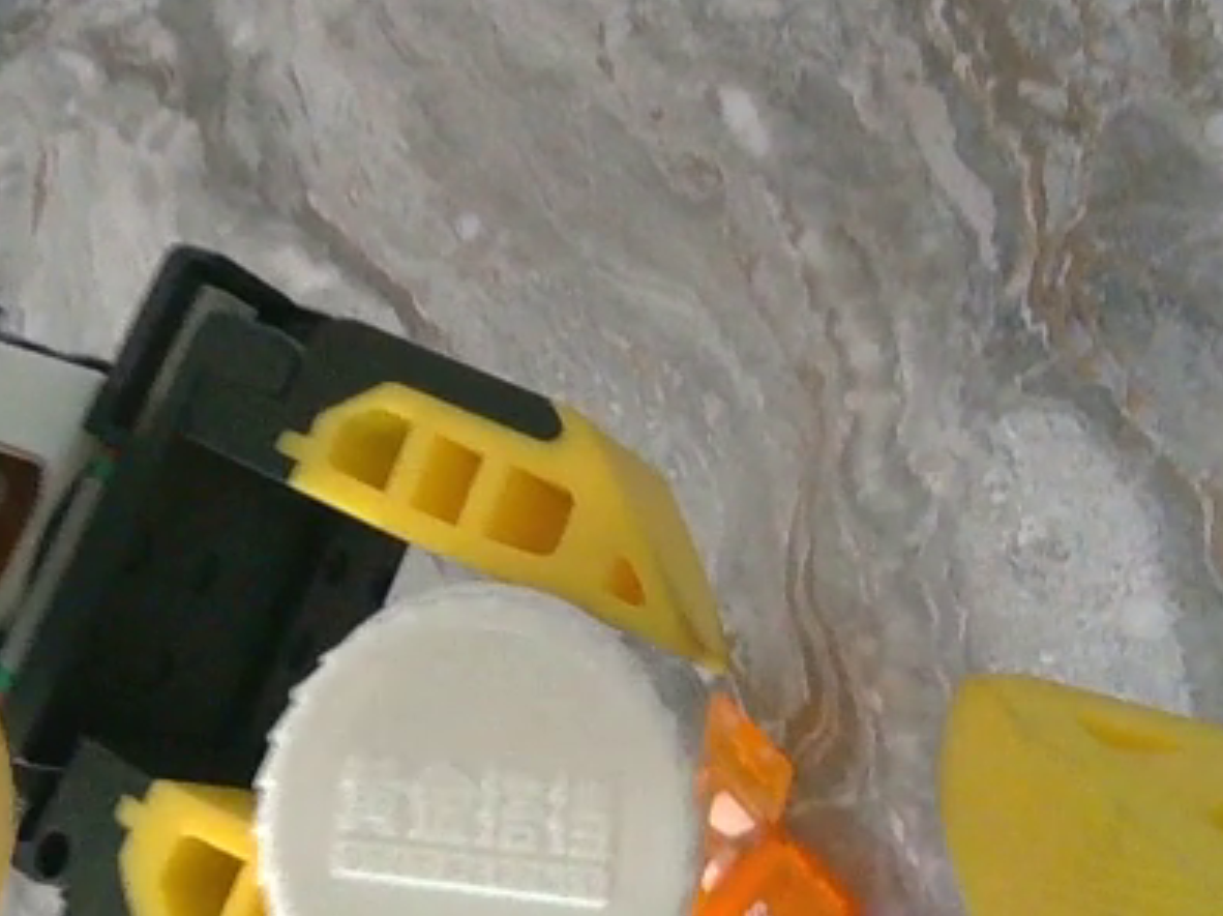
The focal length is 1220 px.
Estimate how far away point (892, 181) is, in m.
0.40
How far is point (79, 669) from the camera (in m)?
0.18
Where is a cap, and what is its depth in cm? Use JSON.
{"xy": [473, 787], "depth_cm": 11.0}
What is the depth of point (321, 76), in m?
0.55
